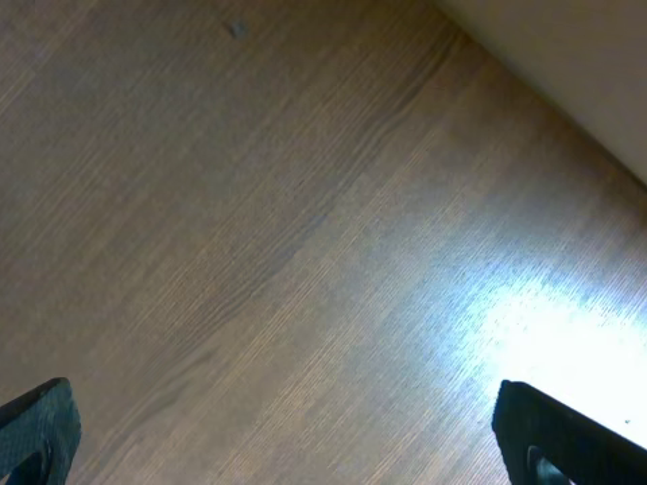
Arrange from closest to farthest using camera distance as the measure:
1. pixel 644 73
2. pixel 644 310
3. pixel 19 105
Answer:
pixel 644 73
pixel 19 105
pixel 644 310

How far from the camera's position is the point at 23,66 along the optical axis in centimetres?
35.8

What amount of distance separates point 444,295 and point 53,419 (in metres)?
0.369

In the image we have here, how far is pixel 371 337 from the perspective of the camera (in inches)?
15.83

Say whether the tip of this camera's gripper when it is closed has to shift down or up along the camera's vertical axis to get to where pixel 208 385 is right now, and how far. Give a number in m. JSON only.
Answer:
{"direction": "down", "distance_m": 0.093}

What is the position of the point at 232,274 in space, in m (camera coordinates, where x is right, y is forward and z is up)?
(-0.081, 0.384, -0.028)

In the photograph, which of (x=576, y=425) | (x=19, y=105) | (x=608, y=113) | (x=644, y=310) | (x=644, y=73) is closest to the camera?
(x=576, y=425)

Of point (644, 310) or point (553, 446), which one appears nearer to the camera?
point (553, 446)

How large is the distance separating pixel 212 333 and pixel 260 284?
6.1 cm

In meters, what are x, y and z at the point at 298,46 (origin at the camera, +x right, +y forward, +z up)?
(-0.023, 0.394, 0.178)

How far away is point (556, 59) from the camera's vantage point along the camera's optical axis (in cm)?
37.4

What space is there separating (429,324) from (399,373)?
2.09 inches

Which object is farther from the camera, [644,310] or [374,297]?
[644,310]

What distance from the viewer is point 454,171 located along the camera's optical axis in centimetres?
41.4

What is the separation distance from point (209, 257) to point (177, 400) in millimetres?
129

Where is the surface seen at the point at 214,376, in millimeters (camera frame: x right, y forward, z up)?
(-96, 381, -119)

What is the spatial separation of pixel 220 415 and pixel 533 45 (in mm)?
415

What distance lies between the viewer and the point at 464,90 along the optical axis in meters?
0.416

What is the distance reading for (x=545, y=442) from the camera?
0.081 m

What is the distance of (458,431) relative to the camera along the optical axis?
41.3 cm

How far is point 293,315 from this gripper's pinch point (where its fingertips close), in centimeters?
29.9

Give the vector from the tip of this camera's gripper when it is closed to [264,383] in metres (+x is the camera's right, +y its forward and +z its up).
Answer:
(-0.045, 0.293, -0.091)

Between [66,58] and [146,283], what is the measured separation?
0.688 ft

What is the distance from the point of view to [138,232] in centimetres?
37.2

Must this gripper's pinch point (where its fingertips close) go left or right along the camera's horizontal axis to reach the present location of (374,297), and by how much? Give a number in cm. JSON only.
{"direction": "right", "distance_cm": 5.3}

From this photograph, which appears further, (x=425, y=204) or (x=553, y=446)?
(x=425, y=204)

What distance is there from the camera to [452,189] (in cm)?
41.4
